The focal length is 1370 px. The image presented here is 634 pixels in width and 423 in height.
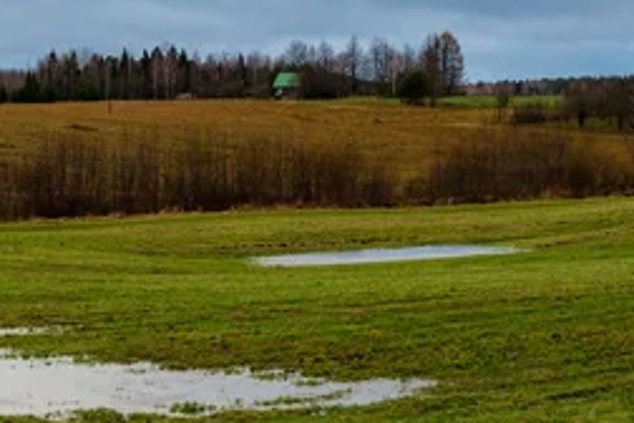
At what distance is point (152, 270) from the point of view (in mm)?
42455

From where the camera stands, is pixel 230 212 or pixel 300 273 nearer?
pixel 300 273

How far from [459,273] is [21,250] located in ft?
58.9

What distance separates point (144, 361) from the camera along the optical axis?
23.8 m

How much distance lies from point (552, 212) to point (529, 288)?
1368 inches

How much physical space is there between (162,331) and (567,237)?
27981 millimetres

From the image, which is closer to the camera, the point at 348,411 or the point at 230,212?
the point at 348,411

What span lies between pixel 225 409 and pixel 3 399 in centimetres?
356

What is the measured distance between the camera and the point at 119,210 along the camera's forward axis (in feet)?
251

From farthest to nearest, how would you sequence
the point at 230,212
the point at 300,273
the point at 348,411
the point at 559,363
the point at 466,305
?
the point at 230,212
the point at 300,273
the point at 466,305
the point at 559,363
the point at 348,411

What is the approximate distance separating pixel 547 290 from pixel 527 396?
10.9 metres

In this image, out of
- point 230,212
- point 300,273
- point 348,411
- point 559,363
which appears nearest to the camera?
point 348,411

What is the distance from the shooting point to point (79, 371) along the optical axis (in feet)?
74.6

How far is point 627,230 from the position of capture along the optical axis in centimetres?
5136

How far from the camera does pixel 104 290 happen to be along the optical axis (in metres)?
34.3

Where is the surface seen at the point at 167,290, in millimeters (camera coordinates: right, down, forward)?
(-3703, 1968, 33656)

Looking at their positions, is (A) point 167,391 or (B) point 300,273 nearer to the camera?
(A) point 167,391

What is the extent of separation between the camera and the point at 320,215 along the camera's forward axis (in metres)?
71.8

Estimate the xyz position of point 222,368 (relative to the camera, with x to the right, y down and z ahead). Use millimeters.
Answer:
(-1575, 2629, 22762)

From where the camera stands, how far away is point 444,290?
30951 mm

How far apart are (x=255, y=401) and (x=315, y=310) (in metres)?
9.54

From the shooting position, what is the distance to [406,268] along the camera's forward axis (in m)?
40.9

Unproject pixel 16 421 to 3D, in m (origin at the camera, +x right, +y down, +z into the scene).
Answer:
(-3.89, 2.73, 17.39)
